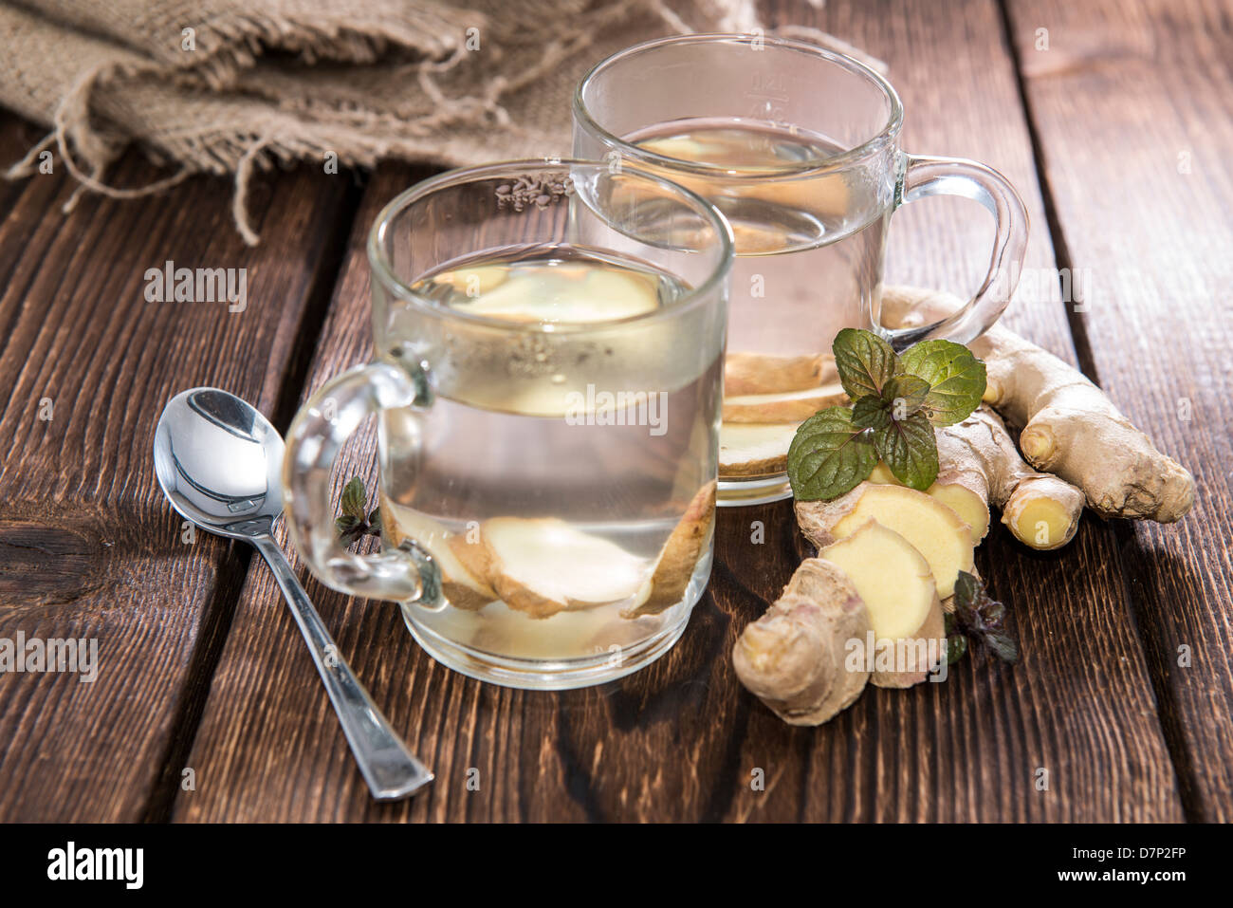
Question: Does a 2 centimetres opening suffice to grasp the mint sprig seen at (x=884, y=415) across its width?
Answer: Nope.

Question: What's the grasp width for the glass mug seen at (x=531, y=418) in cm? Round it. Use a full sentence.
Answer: Width-wise, the glass mug seen at (x=531, y=418) comes in at 8 centimetres.

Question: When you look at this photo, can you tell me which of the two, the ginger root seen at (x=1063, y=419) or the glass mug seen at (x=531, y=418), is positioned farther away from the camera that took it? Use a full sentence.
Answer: Between the ginger root seen at (x=1063, y=419) and the glass mug seen at (x=531, y=418), the object deeper in the scene is the ginger root.

